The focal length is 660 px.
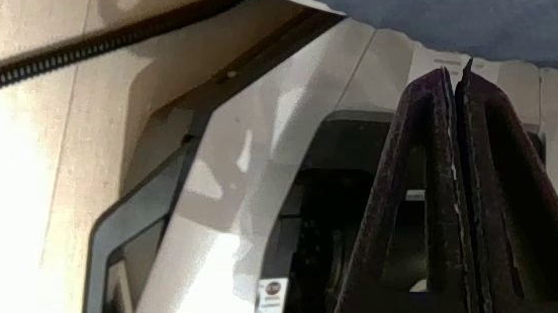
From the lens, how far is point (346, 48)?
55.0 centimetres

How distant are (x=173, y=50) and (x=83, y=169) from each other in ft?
0.534

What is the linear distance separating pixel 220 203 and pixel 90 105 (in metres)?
0.254

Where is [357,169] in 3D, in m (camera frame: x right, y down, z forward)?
(0.072, 0.011, 0.598)

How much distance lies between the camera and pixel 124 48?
2.419 feet

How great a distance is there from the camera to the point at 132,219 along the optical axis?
57.3 cm

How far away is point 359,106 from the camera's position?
56.9cm

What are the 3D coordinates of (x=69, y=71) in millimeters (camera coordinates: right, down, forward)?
(-215, -91, 727)

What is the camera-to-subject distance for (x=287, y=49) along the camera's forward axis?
551mm

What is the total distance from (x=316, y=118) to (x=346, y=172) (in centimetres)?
7.1

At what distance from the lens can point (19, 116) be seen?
0.728m

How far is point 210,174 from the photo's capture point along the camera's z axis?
1.839ft

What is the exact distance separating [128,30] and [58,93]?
0.098m

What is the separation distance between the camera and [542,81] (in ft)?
2.052

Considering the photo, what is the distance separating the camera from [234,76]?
0.567 meters

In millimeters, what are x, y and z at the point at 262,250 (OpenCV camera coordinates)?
(-12, 82, 587)
